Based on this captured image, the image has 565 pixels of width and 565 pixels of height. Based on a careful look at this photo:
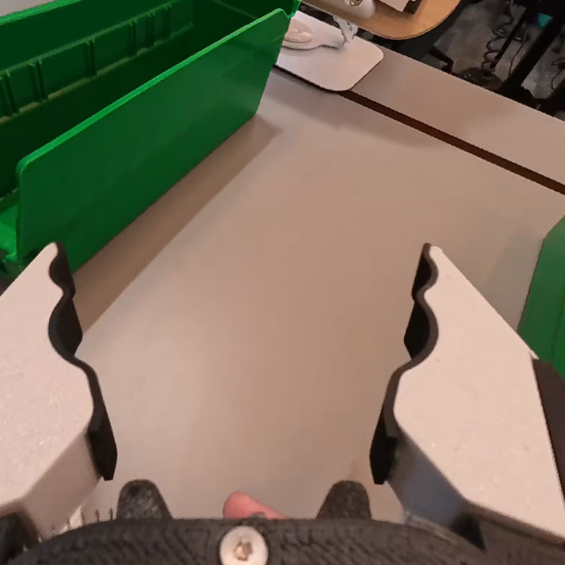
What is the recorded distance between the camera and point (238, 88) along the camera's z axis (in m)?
0.313

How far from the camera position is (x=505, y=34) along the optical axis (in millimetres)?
2645

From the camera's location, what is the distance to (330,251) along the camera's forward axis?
31.0cm

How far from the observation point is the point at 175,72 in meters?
0.214

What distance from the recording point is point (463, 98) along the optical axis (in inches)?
20.66

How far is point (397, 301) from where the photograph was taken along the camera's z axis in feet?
0.977

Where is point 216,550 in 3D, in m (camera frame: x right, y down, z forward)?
(-0.009, 0.033, 0.051)

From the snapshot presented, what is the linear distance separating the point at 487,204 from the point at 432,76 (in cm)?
24.7

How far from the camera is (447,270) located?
115 millimetres

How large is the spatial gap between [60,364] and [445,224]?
0.346m

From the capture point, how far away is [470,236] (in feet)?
1.190

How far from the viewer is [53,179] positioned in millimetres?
169

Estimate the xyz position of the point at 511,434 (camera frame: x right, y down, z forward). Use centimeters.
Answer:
(3.8, 2.5, 7.3)

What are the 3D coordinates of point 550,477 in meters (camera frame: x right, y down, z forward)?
(0.040, 0.029, 0.067)
